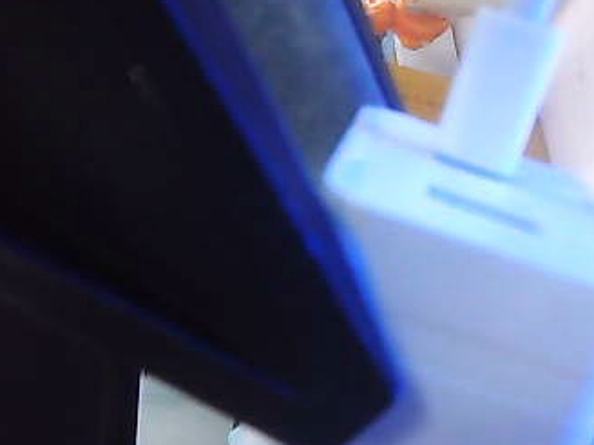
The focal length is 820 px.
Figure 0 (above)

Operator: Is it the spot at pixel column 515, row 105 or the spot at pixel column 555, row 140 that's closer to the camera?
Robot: The spot at pixel column 515, row 105.
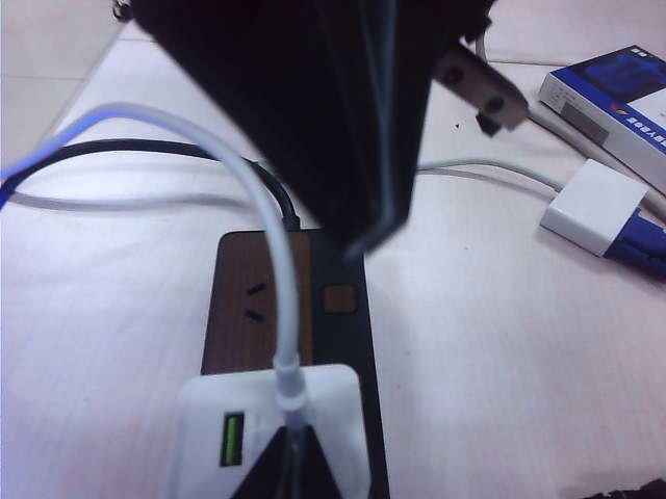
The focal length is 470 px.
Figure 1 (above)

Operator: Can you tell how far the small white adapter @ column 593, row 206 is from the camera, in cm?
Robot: 23.7 cm.
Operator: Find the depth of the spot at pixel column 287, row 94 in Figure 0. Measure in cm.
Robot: 11.0 cm.
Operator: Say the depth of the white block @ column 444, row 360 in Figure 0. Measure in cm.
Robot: 6.9 cm.
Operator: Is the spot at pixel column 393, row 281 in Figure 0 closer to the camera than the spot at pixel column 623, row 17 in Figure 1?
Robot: Yes.
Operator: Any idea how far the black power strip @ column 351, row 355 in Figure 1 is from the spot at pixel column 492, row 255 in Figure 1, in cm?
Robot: 10.6 cm.
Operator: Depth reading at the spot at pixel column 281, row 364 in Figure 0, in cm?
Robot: 6.9 cm.
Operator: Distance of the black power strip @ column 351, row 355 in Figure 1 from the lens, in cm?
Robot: 16.7 cm.
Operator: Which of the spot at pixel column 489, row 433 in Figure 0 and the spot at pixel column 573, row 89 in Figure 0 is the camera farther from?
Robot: The spot at pixel column 573, row 89 in Figure 0.
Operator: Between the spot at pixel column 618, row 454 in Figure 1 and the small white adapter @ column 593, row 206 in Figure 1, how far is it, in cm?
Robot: 11.6 cm.
